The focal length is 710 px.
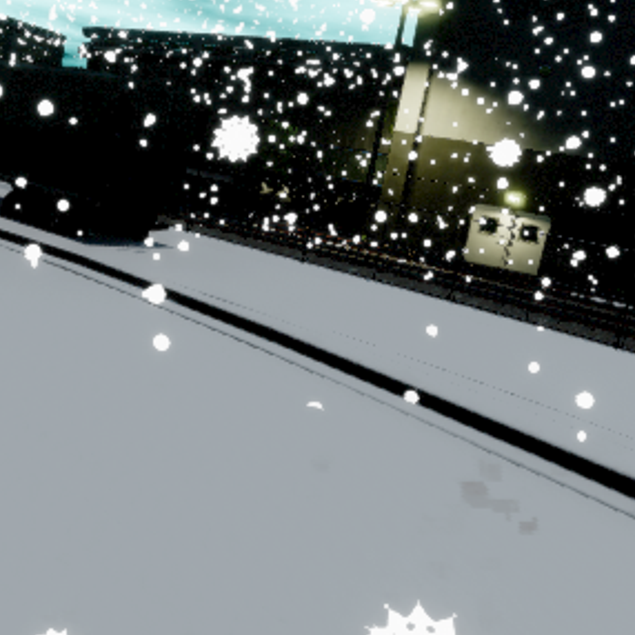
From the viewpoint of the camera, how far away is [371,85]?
42.9 m

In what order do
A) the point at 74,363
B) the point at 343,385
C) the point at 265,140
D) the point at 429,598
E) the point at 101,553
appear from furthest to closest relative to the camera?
the point at 265,140, the point at 343,385, the point at 74,363, the point at 429,598, the point at 101,553

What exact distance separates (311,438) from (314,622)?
117 inches

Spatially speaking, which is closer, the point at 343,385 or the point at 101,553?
the point at 101,553

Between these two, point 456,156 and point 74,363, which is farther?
point 456,156

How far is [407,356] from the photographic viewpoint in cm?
1073

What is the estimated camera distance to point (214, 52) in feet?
156

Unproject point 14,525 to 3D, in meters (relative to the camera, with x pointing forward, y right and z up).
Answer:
(4.49, -1.96, -1.33)

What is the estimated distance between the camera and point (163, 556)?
462 centimetres

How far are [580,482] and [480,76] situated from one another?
26141mm

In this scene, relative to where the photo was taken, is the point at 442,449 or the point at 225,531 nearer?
the point at 225,531

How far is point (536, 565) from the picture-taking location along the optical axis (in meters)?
5.94

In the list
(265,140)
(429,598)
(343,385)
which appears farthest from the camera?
(265,140)

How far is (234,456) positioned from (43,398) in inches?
75.5

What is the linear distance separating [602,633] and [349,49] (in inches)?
1635

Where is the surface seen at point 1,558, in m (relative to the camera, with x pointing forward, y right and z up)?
(4.11, -1.87, -1.41)

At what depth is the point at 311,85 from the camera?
44314 millimetres

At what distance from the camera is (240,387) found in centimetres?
837

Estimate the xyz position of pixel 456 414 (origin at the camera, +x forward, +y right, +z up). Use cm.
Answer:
(894, 153, -107)

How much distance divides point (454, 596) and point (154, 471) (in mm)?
2307

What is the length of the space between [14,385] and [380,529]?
12.0 feet

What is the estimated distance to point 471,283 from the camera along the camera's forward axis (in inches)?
844

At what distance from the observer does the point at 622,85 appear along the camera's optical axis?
28643 mm
